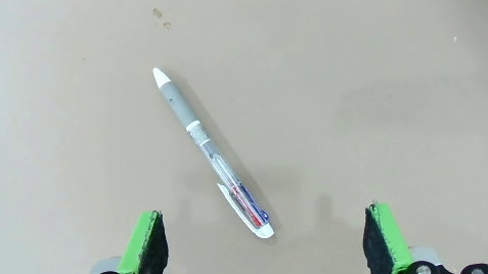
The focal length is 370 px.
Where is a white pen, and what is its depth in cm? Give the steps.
Position in the image: (212, 153)
Endpoints: (152, 74), (268, 237)
Apparent size = √((268 − 152)² + (237 − 74)²) = 200 px
True size ≈ 13.8 cm
Depth = focal length × true size / apparent size = 370 × 13.8 / 200 = 25.5 cm
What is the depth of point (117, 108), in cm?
26.5
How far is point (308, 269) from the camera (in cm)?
23.3
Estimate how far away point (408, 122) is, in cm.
23.4
